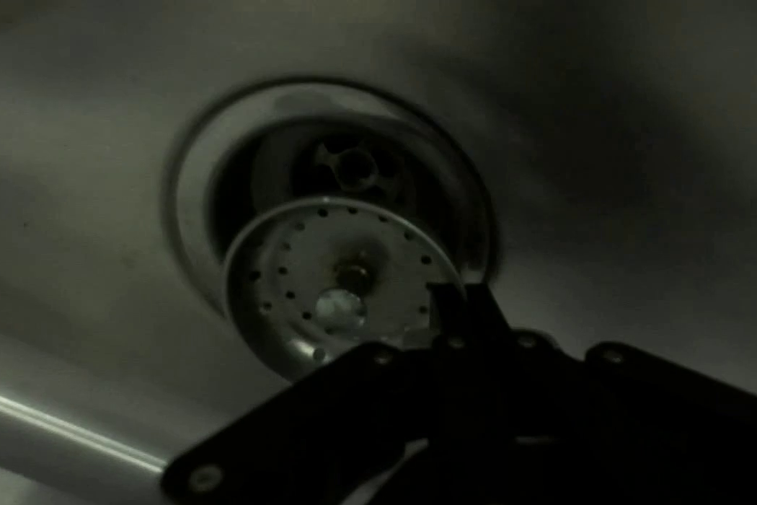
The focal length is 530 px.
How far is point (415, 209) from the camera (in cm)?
17.6
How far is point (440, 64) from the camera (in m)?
0.15
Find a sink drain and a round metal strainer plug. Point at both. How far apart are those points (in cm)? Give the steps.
Sink drain: at (305, 139), depth: about 17.1 cm
Round metal strainer plug: at (334, 264), depth: about 17.4 cm
Offset in the image plane: about 4.1 cm
Depth offset = 17.4 - 17.1 = 0.3 cm
Total distance = sqrt(offset in the image plane^2 + depth offset^2) = sqrt(4.1^2 + 0.3^2) = 4.1 cm
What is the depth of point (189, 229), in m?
0.20
